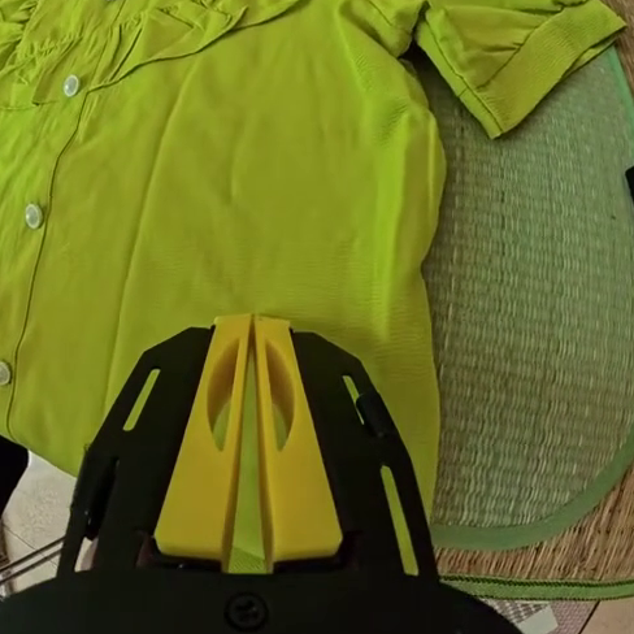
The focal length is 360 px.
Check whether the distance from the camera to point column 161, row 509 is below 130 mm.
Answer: yes
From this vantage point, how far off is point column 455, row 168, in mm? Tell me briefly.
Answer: In this image, the depth of point column 455, row 168 is roughly 170 mm.
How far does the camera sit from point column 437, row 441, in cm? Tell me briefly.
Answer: The estimated depth of point column 437, row 441 from the camera is 14.9 cm.
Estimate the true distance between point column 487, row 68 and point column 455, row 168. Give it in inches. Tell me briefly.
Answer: The distance separating point column 487, row 68 and point column 455, row 168 is roughly 2.4 in.
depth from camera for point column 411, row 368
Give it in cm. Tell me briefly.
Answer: The distance between the lens and point column 411, row 368 is 15.5 cm.
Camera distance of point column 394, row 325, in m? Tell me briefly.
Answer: The distance from the camera to point column 394, row 325 is 0.156 m.
